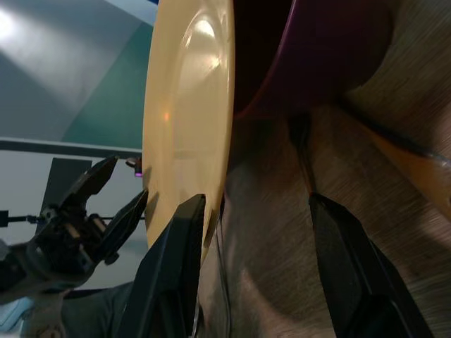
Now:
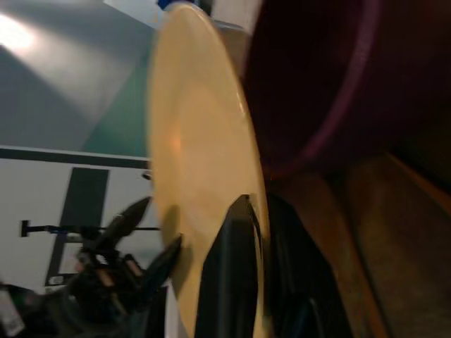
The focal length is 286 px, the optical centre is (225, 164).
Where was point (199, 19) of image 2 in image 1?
out of view
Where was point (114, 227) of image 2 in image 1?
moved
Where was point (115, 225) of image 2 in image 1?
moved
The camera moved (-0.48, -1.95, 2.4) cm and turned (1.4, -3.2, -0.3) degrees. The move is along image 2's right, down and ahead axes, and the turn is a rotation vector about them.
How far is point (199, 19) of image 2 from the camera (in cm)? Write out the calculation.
Same point in image 1: out of view, so can't triangulate
Estimated depth ≈ 11.1 cm
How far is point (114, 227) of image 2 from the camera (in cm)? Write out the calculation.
Same point in image 1: it moved, so can't triangulate
Estimated depth ≈ 24.4 cm
